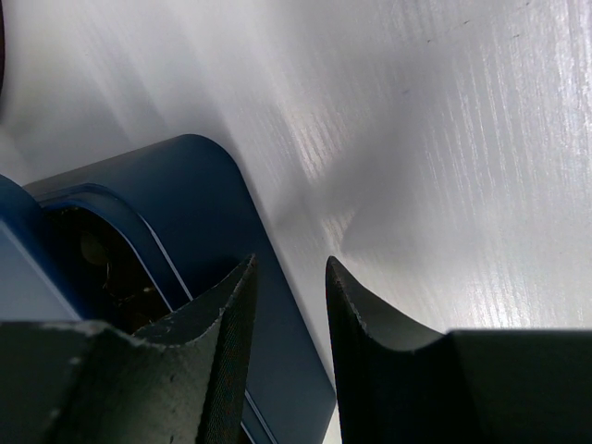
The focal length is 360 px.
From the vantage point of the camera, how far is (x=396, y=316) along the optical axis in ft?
0.285

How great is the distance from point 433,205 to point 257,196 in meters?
0.072

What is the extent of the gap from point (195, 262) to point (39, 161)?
0.150m

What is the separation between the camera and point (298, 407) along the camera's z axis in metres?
0.179

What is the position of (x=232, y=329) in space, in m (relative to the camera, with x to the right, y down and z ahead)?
(-0.015, 0.025, 0.085)

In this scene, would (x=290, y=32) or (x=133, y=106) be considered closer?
(x=290, y=32)

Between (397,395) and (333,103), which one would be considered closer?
(397,395)

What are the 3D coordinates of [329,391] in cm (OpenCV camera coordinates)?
(1.9, 9.8, 20.8)

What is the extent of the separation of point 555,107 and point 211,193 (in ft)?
0.371

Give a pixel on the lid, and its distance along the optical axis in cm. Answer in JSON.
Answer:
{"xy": [23, 268], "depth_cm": 11.7}

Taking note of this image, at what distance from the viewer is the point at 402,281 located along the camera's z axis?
0.150 m

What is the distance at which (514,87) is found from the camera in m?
0.101

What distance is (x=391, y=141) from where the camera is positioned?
4.81 inches

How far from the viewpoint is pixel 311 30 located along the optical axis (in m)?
0.114

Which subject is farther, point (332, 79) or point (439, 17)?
point (332, 79)

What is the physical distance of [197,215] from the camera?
12.9 centimetres

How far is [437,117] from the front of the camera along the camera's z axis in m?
0.113

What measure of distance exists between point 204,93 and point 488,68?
9.9cm
